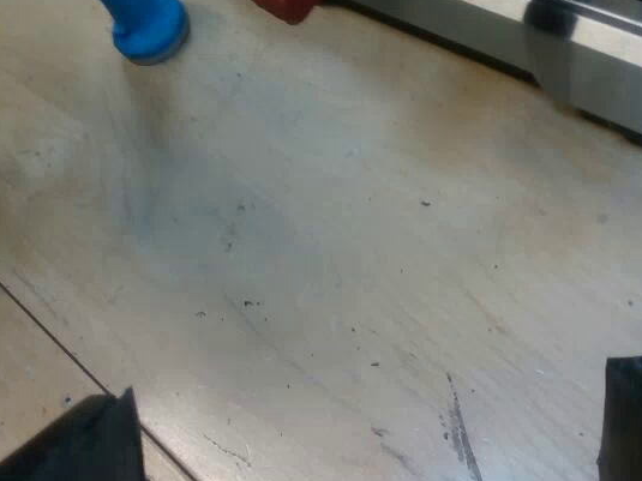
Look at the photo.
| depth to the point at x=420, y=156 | 38.5 cm. |
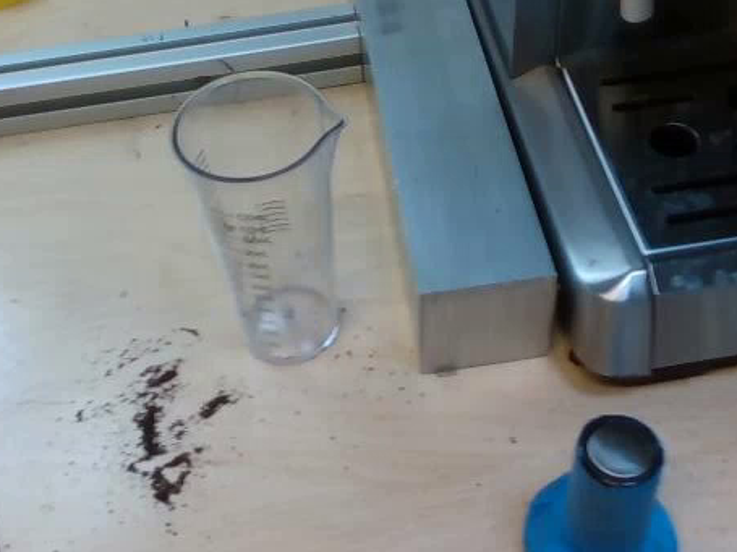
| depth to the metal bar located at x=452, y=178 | 38.9 cm. |
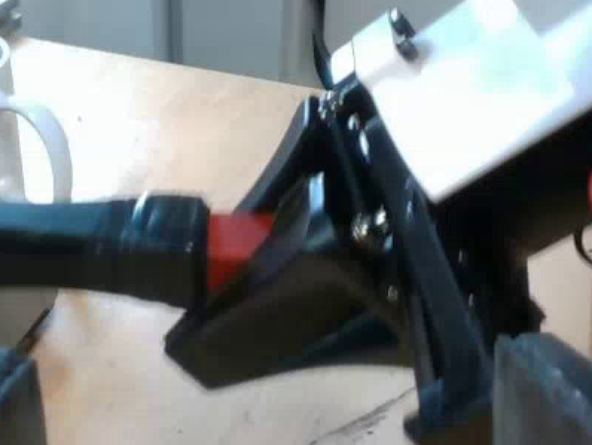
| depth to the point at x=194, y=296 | 23.2 cm. |
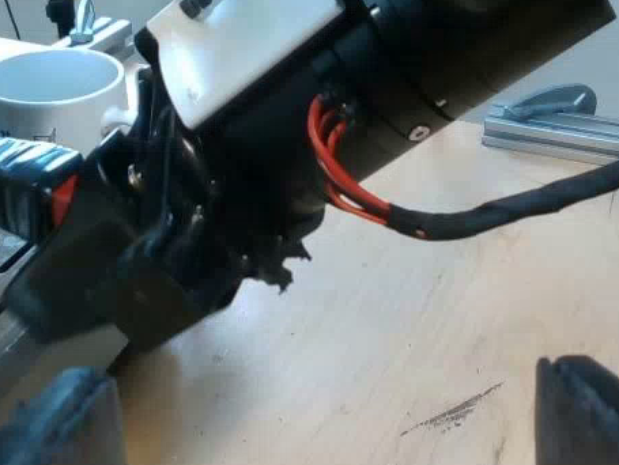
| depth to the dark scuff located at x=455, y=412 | 38.9 cm. |
